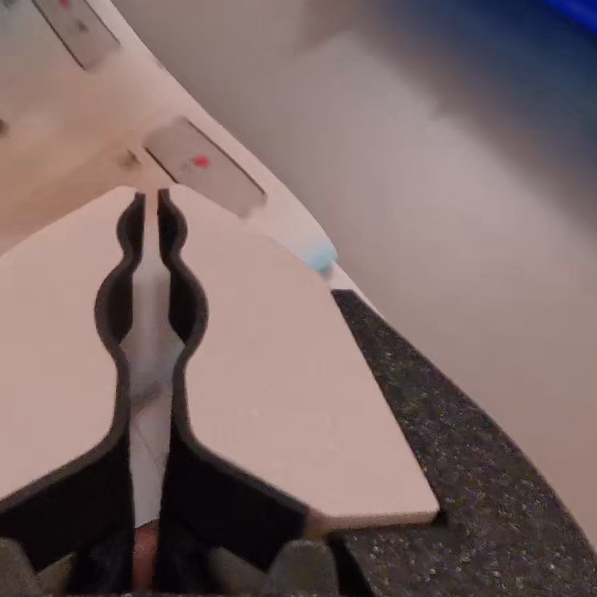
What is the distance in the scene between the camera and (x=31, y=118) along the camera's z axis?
0.641 ft

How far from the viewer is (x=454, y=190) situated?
0.578ft

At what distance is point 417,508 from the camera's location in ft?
0.235

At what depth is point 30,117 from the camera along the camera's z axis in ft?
0.641

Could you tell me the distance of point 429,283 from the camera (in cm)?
16.7

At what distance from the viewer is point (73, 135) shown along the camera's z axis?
0.191m

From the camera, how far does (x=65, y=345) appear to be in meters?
0.080

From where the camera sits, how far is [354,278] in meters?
0.169
